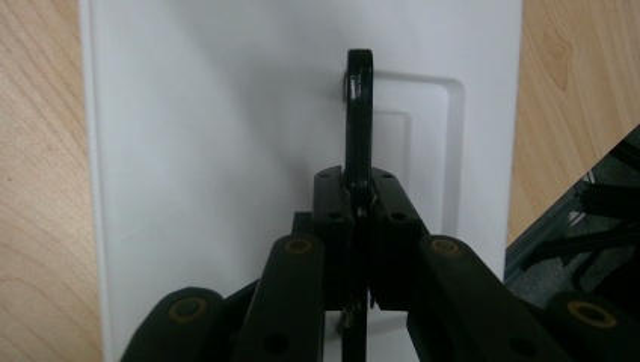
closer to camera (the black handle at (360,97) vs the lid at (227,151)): black handle
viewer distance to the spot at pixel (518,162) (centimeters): 19.9
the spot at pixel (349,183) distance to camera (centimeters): 9.2
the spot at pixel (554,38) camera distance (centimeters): 19.9
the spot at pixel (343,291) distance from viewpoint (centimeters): 7.9
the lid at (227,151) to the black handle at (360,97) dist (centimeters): 7.1
